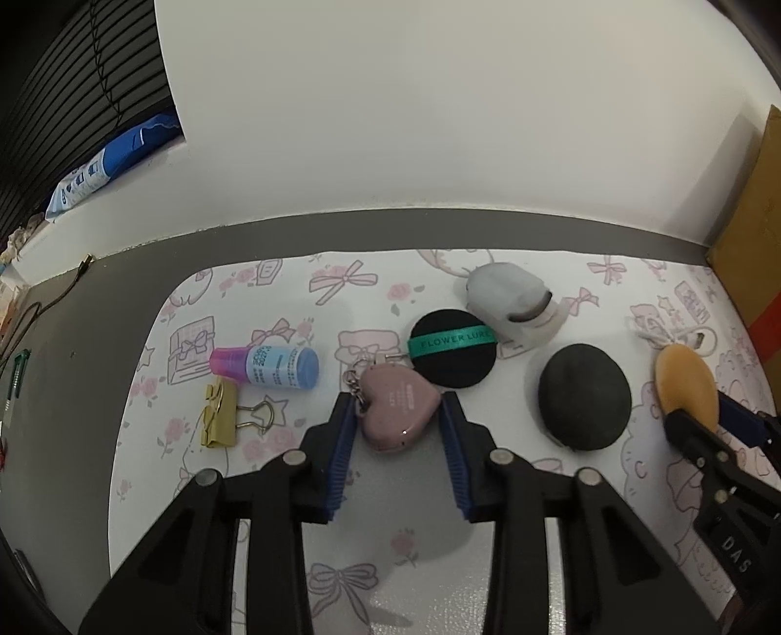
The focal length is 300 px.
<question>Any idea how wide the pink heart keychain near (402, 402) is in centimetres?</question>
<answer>Probably around 2.7 cm.</answer>
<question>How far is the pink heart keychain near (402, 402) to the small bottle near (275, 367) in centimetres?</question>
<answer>roughly 5.9 cm</answer>
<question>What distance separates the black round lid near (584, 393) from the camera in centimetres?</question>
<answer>The depth is 11.8 cm.</answer>
